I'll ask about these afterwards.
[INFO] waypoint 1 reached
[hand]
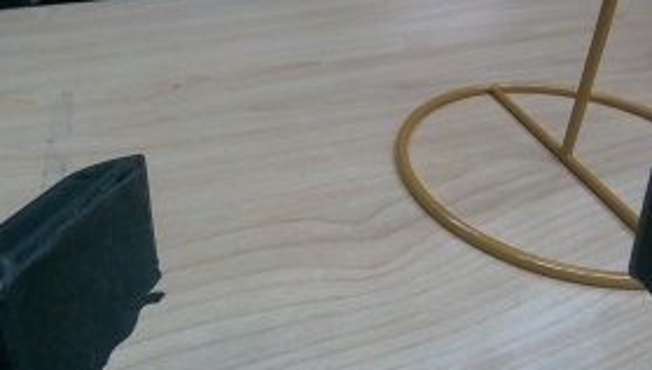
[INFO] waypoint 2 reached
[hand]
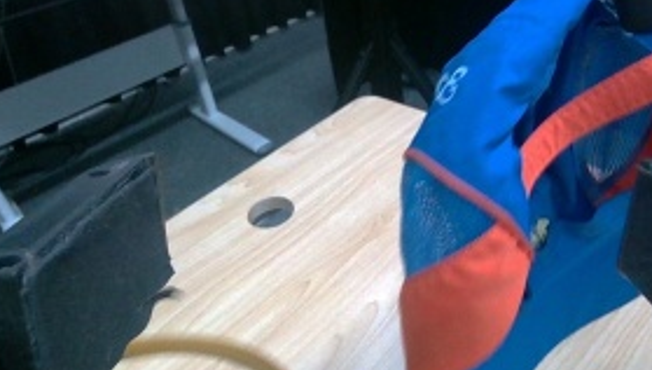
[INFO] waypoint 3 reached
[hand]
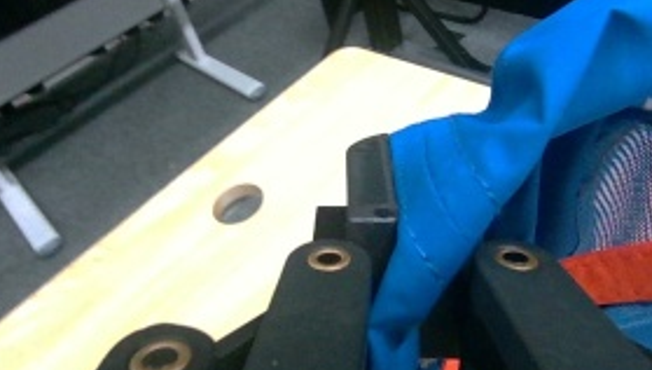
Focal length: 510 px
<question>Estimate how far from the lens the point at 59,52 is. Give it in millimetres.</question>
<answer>Approximately 1559 mm.</answer>
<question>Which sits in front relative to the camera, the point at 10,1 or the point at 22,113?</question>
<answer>The point at 10,1.</answer>
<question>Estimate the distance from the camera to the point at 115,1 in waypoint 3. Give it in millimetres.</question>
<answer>Approximately 1591 mm.</answer>
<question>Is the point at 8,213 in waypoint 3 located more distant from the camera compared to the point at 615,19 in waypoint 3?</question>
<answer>Yes.</answer>
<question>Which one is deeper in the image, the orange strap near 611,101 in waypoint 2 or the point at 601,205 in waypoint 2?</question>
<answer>The point at 601,205 in waypoint 2.</answer>
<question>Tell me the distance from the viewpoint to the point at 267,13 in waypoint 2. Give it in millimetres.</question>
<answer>Approximately 2460 mm.</answer>
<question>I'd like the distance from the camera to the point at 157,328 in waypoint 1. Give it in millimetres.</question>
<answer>Approximately 169 mm.</answer>
